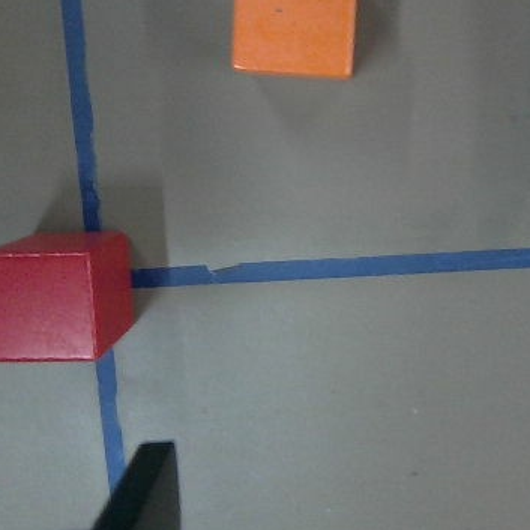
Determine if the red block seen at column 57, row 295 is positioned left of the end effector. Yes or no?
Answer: yes
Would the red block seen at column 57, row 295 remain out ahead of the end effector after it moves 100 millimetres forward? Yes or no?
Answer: yes
